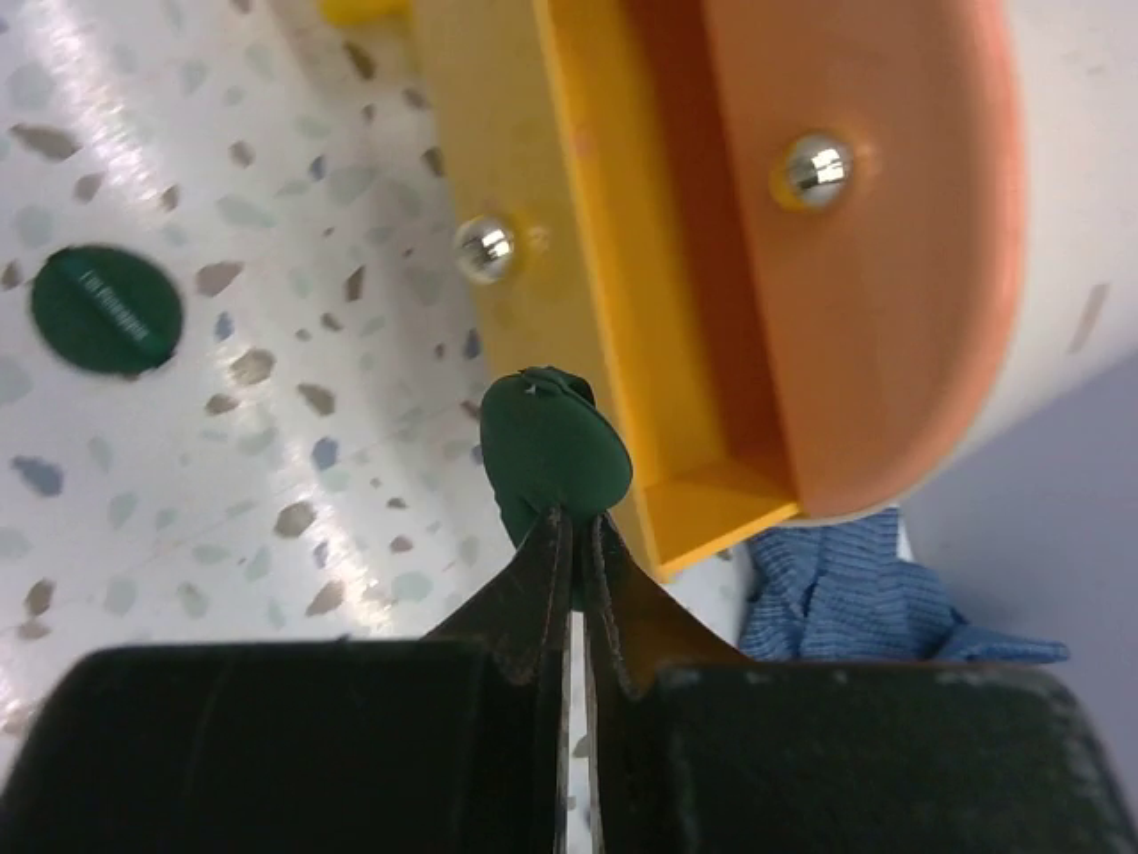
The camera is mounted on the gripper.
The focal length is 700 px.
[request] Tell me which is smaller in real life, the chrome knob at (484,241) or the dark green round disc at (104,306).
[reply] chrome knob
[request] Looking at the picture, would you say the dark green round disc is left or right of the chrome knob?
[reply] left
